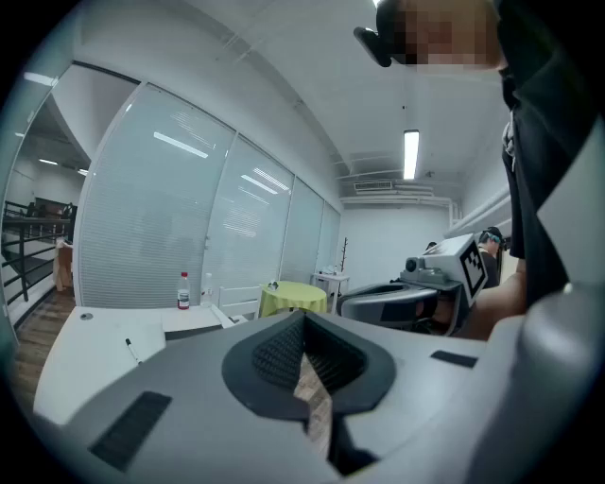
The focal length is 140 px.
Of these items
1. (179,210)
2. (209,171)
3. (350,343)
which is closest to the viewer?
(350,343)

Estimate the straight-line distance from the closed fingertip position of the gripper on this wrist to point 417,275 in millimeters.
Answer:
148

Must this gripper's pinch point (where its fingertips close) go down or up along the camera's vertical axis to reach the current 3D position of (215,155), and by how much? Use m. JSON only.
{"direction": "up", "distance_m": 0.941}

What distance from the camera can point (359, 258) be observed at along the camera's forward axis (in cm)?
351.6

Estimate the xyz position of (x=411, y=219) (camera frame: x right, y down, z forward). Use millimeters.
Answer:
(2733, -556, 3052)

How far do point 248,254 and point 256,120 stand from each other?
5.763ft

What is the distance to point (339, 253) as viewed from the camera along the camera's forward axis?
378.2 centimetres

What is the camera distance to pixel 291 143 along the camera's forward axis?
80.60 inches

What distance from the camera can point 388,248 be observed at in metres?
3.214

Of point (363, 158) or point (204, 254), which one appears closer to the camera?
point (204, 254)

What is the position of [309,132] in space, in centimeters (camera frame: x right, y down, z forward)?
(13.7, -213.7, 239.2)

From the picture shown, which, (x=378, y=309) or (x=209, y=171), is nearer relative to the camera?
(x=378, y=309)

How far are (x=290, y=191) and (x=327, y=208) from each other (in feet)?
4.277

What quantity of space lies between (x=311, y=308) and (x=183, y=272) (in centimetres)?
117.9

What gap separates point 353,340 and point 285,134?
2549 mm

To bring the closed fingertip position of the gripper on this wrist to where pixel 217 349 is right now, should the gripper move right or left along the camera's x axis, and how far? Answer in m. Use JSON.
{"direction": "left", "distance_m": 0.046}

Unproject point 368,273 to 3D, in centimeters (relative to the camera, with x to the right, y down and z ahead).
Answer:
(163.9, 79.6, 334.0)

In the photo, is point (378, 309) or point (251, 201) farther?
point (251, 201)

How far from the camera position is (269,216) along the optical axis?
6.157 feet

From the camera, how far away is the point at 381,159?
103.79 inches

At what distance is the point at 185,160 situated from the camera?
3.225 feet

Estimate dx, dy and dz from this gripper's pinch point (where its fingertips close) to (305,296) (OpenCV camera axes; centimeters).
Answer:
(2.8, 55.2, 141.4)

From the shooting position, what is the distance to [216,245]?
4.361 feet

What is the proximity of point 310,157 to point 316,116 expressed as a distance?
2.449 feet

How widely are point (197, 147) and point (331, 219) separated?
295.7 cm

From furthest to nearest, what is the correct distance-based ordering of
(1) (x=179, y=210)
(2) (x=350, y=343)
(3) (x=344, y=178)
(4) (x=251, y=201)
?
(3) (x=344, y=178) > (4) (x=251, y=201) > (1) (x=179, y=210) > (2) (x=350, y=343)

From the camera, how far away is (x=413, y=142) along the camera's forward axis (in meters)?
1.430
